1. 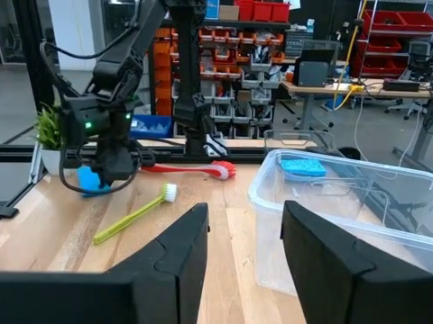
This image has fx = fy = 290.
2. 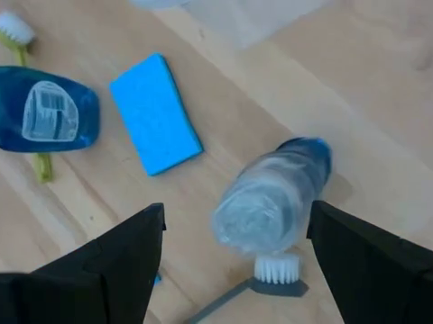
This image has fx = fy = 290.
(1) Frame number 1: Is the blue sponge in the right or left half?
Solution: right
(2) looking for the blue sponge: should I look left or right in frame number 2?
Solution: left
